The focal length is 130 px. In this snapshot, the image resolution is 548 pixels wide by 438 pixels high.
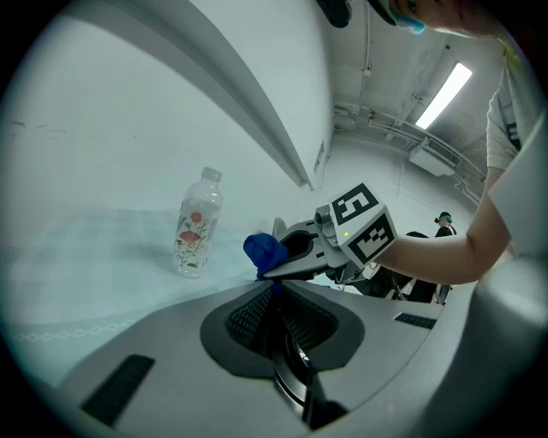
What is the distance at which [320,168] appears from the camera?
7.899 ft

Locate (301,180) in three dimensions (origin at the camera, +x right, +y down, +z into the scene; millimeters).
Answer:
(463, -651, 2118)

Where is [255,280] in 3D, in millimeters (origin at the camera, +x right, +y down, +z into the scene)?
(-51, 168, 330)

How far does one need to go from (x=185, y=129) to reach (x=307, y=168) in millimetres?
1531

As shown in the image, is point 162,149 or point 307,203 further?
point 307,203

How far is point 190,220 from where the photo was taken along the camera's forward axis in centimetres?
21.3

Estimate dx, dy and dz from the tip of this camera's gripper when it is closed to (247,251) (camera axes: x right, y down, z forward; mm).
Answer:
(-49, -3, 78)

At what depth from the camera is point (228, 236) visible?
21.05 inches

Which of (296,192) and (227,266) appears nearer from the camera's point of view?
(227,266)

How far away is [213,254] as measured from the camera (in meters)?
0.366

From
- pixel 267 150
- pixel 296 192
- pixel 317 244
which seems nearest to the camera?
pixel 317 244

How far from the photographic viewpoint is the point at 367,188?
0.135 m

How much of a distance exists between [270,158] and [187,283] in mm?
1106

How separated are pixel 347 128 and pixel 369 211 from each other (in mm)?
3359

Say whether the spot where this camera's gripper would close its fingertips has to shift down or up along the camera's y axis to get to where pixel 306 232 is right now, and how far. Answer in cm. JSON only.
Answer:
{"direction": "up", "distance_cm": 3.1}

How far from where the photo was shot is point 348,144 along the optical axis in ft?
8.226

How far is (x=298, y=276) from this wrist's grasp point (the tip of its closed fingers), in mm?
72

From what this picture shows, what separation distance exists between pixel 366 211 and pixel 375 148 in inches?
136.36

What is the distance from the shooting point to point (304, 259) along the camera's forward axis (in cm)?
17.1

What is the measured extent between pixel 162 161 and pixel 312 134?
1511 millimetres

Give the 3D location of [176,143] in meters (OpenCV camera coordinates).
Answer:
(-0.408, -0.315, 0.420)

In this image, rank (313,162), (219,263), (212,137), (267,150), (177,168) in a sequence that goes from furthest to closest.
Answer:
(313,162) > (267,150) > (212,137) > (177,168) > (219,263)

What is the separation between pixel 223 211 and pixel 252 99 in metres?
0.722

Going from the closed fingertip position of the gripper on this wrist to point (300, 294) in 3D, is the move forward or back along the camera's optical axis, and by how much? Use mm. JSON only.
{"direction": "back", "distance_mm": 33}

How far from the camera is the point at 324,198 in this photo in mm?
2735

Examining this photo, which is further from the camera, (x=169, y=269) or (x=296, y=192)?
(x=296, y=192)

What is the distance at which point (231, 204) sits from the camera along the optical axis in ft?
2.912
